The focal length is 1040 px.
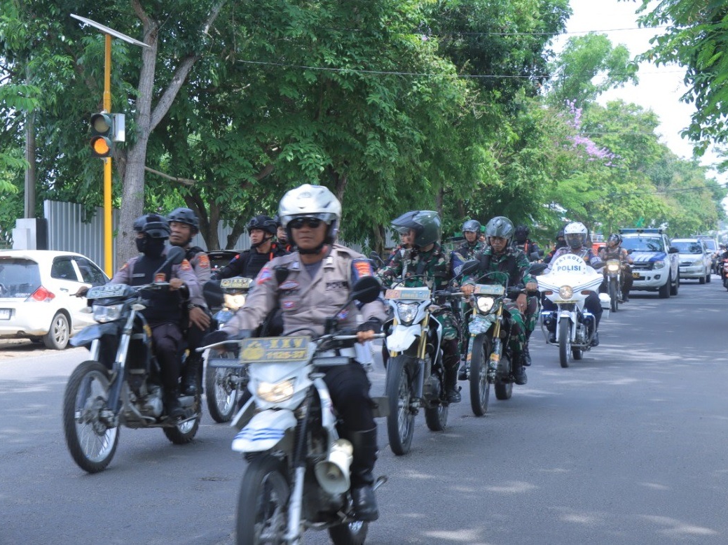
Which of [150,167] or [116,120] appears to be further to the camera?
[150,167]

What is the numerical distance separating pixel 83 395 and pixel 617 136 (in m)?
66.5

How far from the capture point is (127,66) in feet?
76.9

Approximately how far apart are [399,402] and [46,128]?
18.0m

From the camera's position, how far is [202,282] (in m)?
8.21

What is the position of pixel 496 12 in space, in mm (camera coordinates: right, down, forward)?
(4133, -8112, 32533)

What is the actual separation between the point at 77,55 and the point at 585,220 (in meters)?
49.8

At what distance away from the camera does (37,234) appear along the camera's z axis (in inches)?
883

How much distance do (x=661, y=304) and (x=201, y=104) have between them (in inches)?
517

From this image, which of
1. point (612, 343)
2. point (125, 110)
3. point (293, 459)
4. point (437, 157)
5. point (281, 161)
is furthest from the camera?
point (437, 157)

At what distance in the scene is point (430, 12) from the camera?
3113cm

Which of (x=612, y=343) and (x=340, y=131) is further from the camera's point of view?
(x=340, y=131)

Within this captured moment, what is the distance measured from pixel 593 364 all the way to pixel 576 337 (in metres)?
0.46

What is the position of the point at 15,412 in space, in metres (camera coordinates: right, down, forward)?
(-3.27, 1.32, 9.83)

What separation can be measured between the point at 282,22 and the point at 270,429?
71.7 feet

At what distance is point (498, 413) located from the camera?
980 cm

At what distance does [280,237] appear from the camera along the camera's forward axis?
11101mm

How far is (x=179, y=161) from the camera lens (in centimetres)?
2618

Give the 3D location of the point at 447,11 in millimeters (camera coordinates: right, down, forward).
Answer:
(2595, -8132, 32450)

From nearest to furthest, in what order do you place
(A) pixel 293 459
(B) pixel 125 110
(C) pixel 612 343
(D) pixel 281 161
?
(A) pixel 293 459, (C) pixel 612 343, (B) pixel 125 110, (D) pixel 281 161

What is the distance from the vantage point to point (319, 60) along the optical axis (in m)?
26.2

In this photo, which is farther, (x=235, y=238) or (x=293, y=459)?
(x=235, y=238)

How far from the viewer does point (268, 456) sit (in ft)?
13.9
